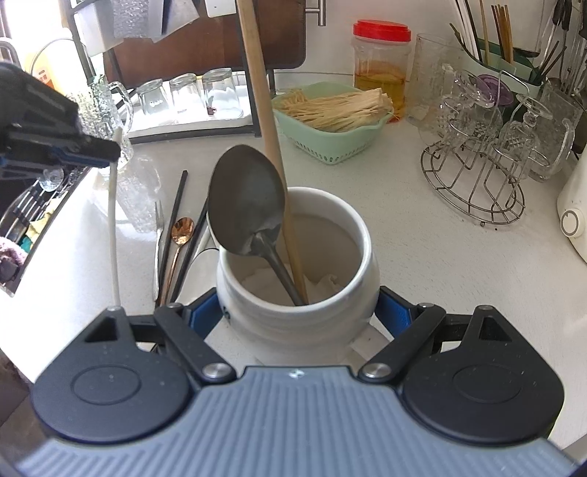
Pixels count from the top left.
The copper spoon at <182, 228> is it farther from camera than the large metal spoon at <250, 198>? yes
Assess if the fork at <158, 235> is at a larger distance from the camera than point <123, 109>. no
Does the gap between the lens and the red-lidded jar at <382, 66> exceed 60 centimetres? no
